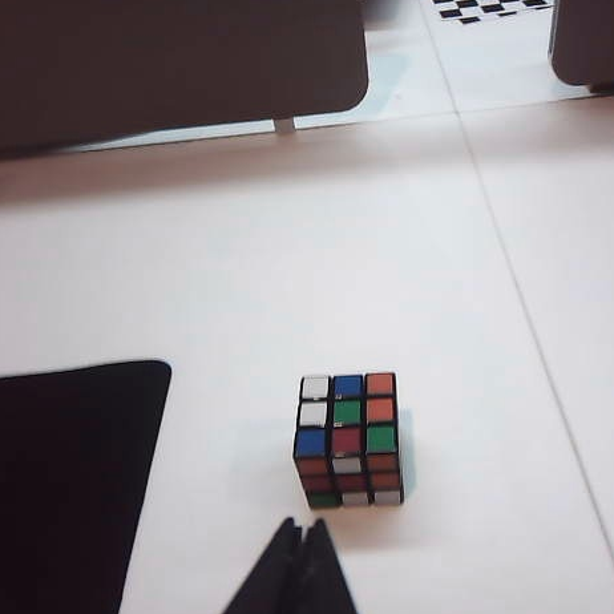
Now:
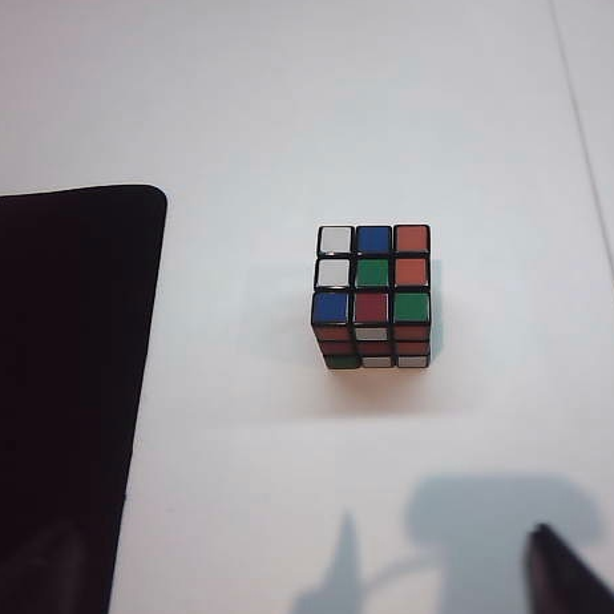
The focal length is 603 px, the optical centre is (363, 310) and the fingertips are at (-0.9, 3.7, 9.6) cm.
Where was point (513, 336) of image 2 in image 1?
[479, 472]
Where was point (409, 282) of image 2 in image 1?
[379, 418]
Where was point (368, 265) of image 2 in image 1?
[343, 407]
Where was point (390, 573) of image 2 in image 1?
out of view
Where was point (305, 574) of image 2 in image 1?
out of view
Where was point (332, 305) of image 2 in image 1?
[312, 440]
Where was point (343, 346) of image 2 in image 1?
[323, 481]
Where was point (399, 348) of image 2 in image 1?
[374, 482]
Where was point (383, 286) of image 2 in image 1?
[356, 423]
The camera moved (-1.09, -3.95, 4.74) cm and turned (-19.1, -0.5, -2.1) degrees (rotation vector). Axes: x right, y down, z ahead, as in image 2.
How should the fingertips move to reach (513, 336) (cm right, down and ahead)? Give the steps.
Match in image 1: (479, 472)
Lens distortion: small
Corrected for the turn = (479, 472) rotated by (19.1, 0.5, 2.1) degrees = (478, 271)
Shift in y = 271 - 336 = -65 px
Pixels from centre = 271 - 310 = -39 px
Depth = (focal length · move down - pixels from centre · move ahead) / shift = (603 · (-3.95) - (-39) · 4.74) / (-65) = (-2381.85 - (-184.86)) / (-65) = -2196.99 / (-65) = 33.8 cm
Right of the camera = (x - centre x) · depth / focal length = (513 - 363) · 33.8 / 603 = 8.4 cm
Down from the camera = (y - centre y) · depth / focal length = (336 - 310) · 33.8 / 603 = 1.5 cm
From the fingertips = (right, down, depth) - fingertips = (8.4, 1.5, 33.8) - (-0.9, 3.7, 9.6) = (9.3, -2.2, 24.2) cm
Between the fingers? no
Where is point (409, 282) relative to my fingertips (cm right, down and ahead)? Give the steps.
Match in image 1: (379, 418)
Lens distortion: small
Corrected for the turn = (379, 418) rotated by (19.1, 0.5, 2.1) degrees = (384, 216)
Shift in y = 216 - 282 = -66 px
Pixels from centre = 216 - 310 = -94 px
Depth = (focal length · move down - pixels from centre · move ahead) / shift = (603 · (-3.95) - (-94) · 4.74) / (-66) = (-2381.85 - (-445.56)) / (-66) = -1936.29 / (-66) = 29.3 cm
Right of the camera = (x - centre x) · depth / focal length = (409 - 363) · 29.3 / 603 = 2.2 cm
Down from the camera = (y - centre y) · depth / focal length = (282 - 310) · 29.3 / 603 = -1.4 cm
From the fingertips = (right, down, depth) - fingertips = (2.2, -1.4, 29.3) - (-0.9, 3.7, 9.6) = (3.1, -5.1, 19.7) cm
Between the fingers? no
